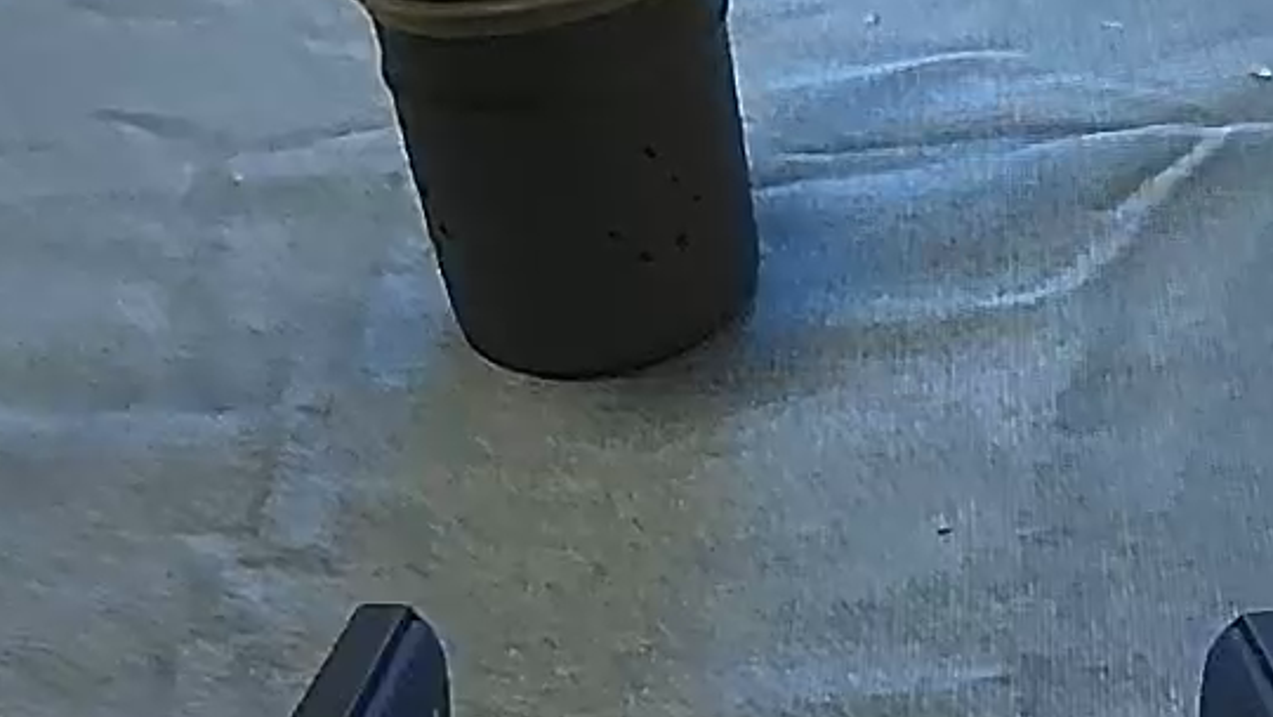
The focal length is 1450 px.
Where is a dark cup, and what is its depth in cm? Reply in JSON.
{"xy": [564, 95], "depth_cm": 28.3}
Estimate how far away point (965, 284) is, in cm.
33.8
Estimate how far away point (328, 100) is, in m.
0.442
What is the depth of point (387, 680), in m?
0.103
